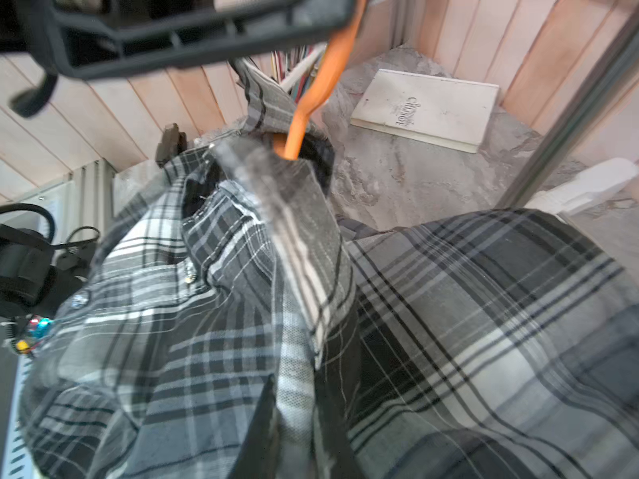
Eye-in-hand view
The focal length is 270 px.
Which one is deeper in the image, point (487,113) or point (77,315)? point (487,113)
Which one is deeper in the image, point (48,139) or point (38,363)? point (48,139)
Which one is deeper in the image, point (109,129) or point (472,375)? point (109,129)
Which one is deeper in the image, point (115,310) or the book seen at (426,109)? the book seen at (426,109)
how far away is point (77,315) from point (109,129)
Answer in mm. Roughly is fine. 532 mm
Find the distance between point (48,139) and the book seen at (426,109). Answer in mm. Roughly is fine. 728 mm
